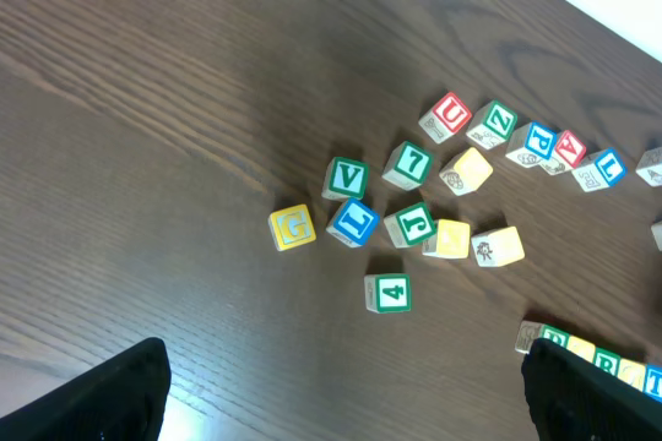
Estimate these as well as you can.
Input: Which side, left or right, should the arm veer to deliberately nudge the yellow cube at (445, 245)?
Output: right
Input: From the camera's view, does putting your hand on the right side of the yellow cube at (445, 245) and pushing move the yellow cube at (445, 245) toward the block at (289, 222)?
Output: yes
